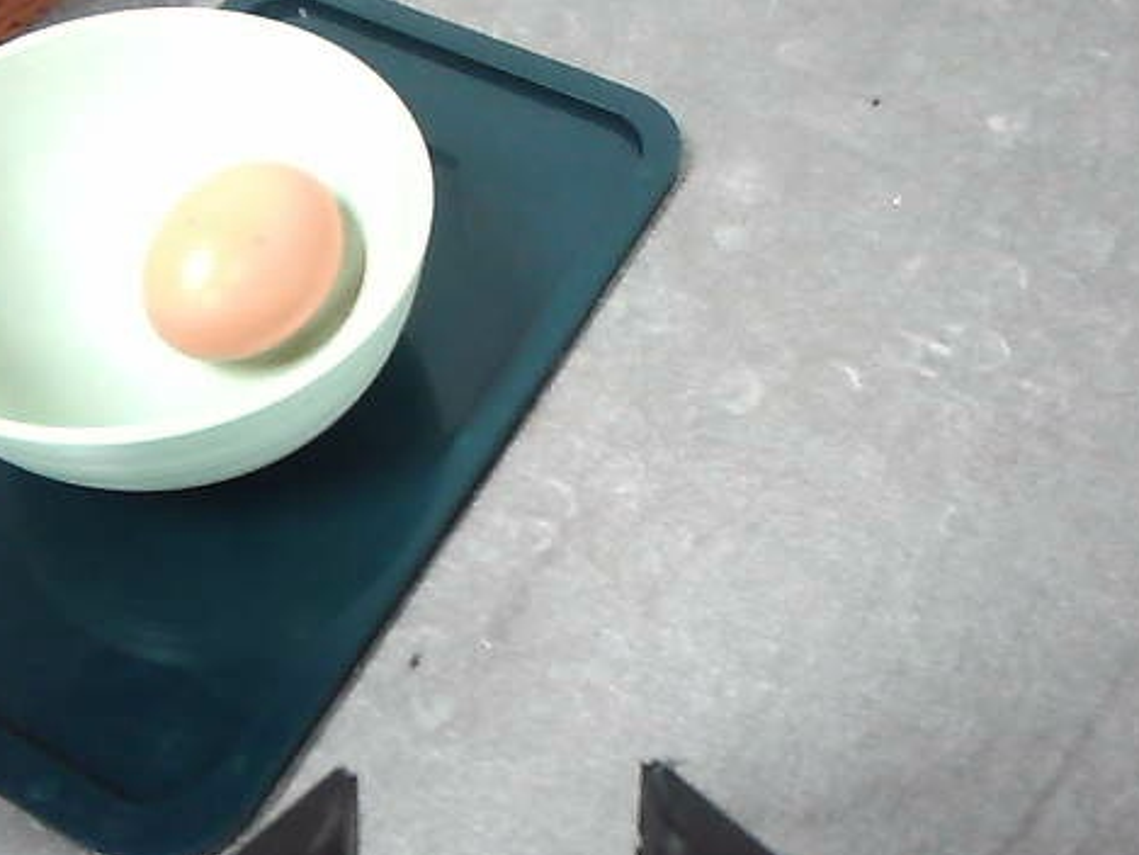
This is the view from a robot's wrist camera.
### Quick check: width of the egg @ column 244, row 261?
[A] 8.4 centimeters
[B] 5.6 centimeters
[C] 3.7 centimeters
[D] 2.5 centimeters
B

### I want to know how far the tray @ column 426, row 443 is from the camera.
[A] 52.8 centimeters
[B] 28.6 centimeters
B

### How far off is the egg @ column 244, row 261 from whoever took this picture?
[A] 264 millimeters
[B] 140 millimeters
A

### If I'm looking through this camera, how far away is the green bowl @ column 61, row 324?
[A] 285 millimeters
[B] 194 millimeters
A

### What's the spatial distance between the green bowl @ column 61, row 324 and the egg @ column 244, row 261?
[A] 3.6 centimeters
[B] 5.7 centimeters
B

